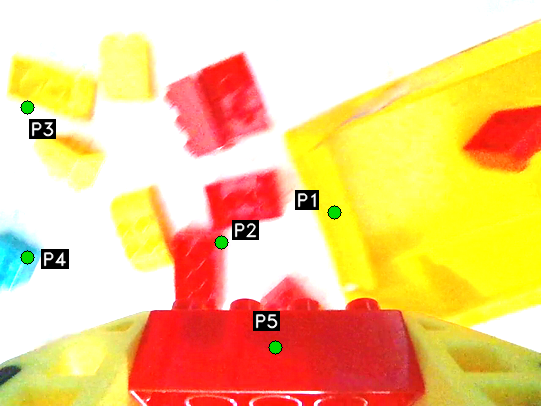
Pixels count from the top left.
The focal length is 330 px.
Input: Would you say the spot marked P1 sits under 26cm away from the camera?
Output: Yes
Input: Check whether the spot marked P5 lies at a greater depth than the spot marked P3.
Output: No
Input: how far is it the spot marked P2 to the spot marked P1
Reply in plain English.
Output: Straight-line distance, the spot marked P2 to the spot marked P1: 8.6cm.
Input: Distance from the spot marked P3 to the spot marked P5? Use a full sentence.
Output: Taking depth into account, the spot marked P5 and the spot marked P3 are 26.9cm apart.
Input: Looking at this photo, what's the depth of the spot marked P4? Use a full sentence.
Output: The distance from the camera to the spot marked P4 is 24.7cm.
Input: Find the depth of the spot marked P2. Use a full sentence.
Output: The z-distance from the camera to the spot marked P2 is 23.2cm.
